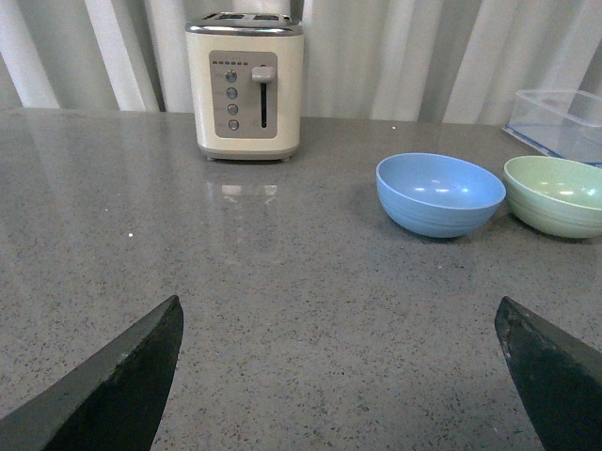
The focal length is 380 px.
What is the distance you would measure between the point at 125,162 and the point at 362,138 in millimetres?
396

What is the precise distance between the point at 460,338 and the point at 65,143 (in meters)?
0.634

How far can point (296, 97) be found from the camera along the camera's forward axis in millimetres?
502

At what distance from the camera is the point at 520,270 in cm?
36.1

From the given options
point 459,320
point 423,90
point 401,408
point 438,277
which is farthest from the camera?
point 423,90

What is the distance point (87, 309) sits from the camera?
29.4 centimetres

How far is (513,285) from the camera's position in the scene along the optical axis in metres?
0.342

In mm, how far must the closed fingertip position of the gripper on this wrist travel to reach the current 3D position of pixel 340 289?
228

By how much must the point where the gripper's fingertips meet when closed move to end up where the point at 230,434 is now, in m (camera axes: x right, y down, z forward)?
(-0.049, 0.097, 0.115)

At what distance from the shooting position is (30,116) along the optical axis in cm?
71.7

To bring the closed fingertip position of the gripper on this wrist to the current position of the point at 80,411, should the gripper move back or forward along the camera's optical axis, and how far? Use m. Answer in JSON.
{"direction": "back", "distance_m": 0.040}

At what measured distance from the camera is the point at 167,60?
0.706m

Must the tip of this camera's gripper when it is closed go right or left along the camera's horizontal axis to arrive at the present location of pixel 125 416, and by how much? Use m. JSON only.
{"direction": "left", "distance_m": 0.043}

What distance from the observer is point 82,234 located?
382mm

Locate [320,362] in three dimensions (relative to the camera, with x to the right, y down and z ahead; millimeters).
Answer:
(14, 91, 261)

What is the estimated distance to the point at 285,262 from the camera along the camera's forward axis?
355mm

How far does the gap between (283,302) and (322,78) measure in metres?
0.546

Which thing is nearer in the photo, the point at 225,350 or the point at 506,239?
the point at 225,350

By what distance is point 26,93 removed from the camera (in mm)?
736

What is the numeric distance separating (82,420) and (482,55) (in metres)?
0.824

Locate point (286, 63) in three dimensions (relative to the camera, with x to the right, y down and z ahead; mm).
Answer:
(-18, -210, 467)

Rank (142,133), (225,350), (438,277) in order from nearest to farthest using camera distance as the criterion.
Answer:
(225,350) < (438,277) < (142,133)

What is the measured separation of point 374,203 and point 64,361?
13.75 inches

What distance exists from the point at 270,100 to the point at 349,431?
39.9 centimetres

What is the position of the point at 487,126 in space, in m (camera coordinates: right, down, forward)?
(0.387, -0.217, 0.772)

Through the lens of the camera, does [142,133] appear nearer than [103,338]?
No
